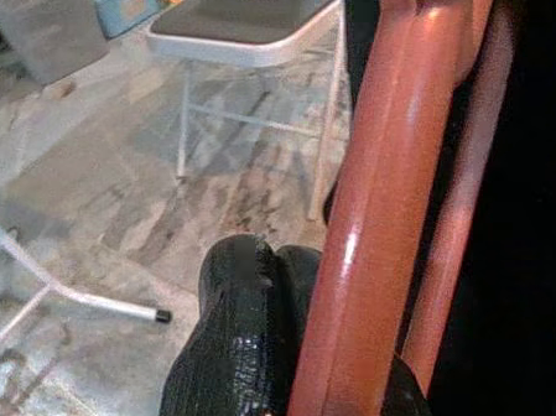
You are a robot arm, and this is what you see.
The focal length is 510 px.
Give the pixel coordinates of a pink bar. It may not be in the frame, in which case answer 'not visible'.
370,254
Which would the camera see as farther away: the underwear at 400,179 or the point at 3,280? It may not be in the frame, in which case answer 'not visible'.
not visible
The point at 271,155 and the point at 117,230: distance? No need to be exact.
42 cm.
